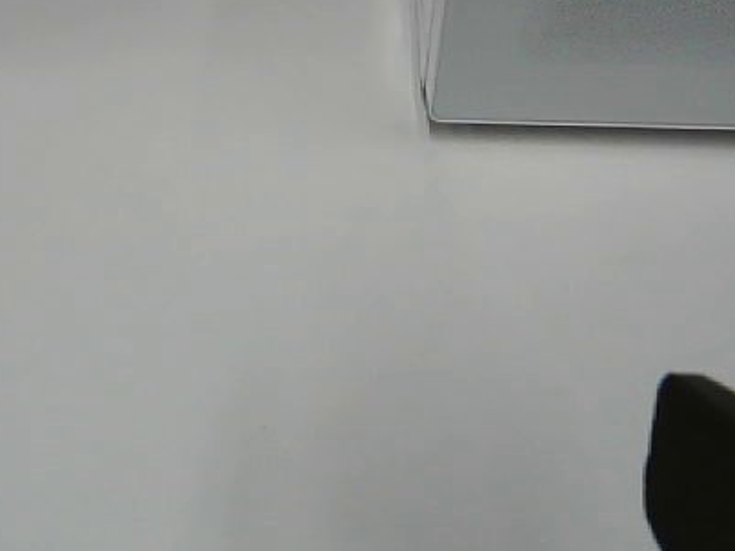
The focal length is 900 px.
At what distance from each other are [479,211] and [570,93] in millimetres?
81

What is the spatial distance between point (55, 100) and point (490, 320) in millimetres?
296

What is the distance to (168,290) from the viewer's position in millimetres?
442

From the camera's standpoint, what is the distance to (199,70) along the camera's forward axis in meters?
0.550

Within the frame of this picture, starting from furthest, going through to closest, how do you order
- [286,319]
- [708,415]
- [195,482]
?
[286,319] > [195,482] > [708,415]

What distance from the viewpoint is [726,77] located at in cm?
47.2

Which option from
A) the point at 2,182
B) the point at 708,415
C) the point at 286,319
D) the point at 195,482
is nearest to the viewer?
the point at 708,415

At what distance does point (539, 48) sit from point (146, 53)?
0.252m

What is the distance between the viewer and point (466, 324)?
43.2cm

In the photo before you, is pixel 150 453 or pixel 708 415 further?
pixel 150 453

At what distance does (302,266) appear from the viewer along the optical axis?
45.3cm

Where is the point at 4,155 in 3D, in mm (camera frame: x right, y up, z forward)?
(-209, 69, 503)

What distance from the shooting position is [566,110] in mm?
491

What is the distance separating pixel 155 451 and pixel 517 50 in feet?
0.866

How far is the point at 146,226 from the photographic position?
46.8 centimetres

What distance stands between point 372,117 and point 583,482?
0.241m

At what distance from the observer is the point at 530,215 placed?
18.65 inches

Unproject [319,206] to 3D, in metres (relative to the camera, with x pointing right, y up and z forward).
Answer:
(-0.026, 0.037, 0.478)

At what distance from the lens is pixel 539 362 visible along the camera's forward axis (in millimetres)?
418

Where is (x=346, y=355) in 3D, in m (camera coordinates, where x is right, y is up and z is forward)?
(-0.010, -0.037, 0.420)

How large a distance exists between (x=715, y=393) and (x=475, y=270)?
33.7cm

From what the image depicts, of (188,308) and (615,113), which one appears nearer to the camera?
(188,308)
